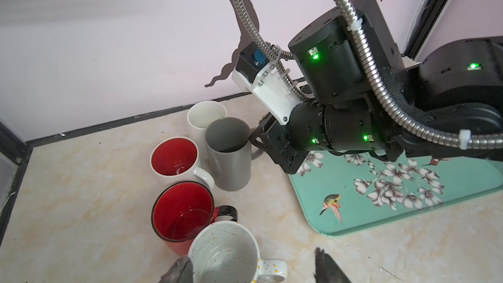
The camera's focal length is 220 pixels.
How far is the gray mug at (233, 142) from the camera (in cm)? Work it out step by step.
True size ~ 12.9 cm
Opposite edges: (229, 117), (241, 188)
Apparent size = sqrt((241 - 229)**2 + (188 - 117)**2) = 72 px
Distance = focal length * true size / apparent size = 220 * 12.9 / 72 = 39.4 cm
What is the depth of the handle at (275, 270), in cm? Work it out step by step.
True size ~ 3.5 cm
Opposite edges: (259, 270), (287, 270)
Apparent size = 287 - 259 = 28 px
Distance = focal length * true size / apparent size = 220 * 3.5 / 28 = 27.5 cm
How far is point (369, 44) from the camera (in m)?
0.156
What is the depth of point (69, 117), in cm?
52.6
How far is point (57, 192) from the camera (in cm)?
43.0
